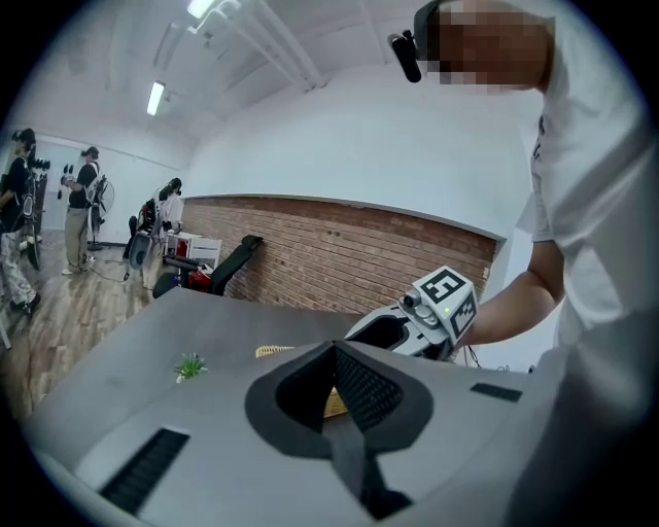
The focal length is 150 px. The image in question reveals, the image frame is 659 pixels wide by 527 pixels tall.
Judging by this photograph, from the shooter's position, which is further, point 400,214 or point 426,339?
point 400,214

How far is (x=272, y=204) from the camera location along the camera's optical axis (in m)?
1.50

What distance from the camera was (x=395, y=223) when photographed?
1009mm

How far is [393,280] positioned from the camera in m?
1.01

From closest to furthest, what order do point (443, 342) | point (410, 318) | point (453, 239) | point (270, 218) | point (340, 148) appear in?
1. point (443, 342)
2. point (410, 318)
3. point (453, 239)
4. point (340, 148)
5. point (270, 218)

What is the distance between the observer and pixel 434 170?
2.525ft

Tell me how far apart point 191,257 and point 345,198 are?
1757 millimetres

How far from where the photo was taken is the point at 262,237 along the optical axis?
58.75 inches

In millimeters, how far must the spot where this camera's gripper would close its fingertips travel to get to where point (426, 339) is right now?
142

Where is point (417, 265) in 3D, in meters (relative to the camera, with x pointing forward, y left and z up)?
(0.947, -0.574, -0.004)

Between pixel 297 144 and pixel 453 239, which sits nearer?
pixel 453 239

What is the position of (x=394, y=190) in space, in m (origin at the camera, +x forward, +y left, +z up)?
(0.879, -0.402, 0.460)

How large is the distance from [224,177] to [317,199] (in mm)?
1675

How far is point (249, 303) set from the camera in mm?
667

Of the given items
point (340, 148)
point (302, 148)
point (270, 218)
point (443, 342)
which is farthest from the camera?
point (270, 218)

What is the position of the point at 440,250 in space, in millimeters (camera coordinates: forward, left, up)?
(885, -710, 90)

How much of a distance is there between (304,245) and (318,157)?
74.2 centimetres

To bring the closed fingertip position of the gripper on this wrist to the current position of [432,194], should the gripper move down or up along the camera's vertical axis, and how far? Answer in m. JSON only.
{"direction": "up", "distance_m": 0.473}

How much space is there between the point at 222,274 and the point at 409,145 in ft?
5.95

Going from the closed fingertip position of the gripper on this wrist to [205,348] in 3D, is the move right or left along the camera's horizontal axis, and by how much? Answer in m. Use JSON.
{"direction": "left", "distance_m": 0.347}

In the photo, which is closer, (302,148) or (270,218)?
(302,148)

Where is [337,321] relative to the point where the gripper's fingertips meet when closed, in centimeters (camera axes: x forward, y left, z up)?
(62.2, -2.5, -22.6)

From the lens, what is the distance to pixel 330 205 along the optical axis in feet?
4.01

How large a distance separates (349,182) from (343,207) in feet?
0.69

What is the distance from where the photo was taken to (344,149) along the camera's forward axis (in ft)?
3.36

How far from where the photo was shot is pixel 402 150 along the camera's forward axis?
84.8 cm

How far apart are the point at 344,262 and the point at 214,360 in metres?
0.98
